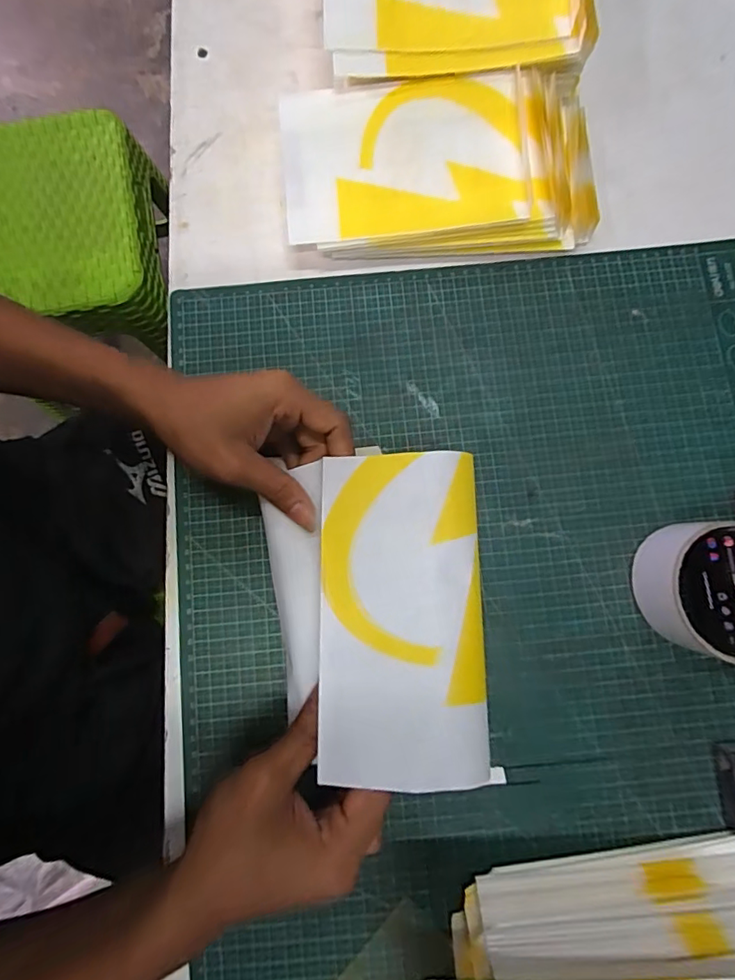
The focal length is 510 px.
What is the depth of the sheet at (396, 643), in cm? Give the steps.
Edges: (368, 448), (401, 793)
Physical span ≈ 20.0 cm
Apparent span = sqrt((401 - 368)^2 + (793 - 448)^2) = 347 px
Distance = focal length * physical span / apparent span = 510 * 20.0 / 347 = 29.4 cm
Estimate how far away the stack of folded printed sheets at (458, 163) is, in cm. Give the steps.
Edges: (282, 180), (590, 156)
Physical span ≈ 23.3 cm
Apparent span = sqrt((590 - 282)^2 + (180 - 156)^2) = 309 px
Distance = focal length * physical span / apparent span = 510 * 23.3 / 309 = 38.5 cm
